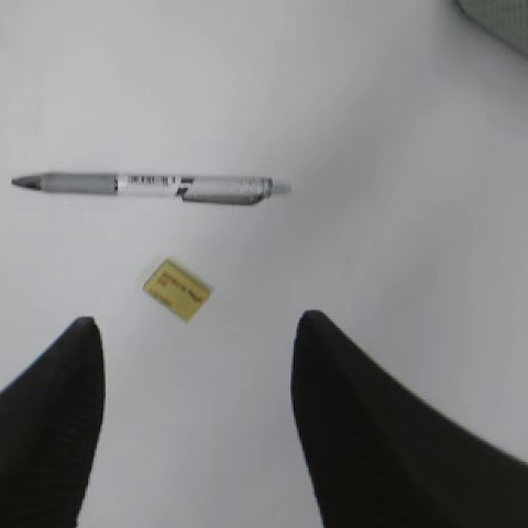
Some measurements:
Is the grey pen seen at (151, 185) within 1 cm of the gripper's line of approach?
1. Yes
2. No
2. No
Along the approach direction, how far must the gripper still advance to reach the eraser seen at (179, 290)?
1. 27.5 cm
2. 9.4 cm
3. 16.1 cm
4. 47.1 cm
3. 16.1 cm
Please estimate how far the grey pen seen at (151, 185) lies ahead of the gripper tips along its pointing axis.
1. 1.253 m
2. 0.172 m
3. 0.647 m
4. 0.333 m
2. 0.172 m
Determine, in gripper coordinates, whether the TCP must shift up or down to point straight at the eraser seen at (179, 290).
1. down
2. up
1. down
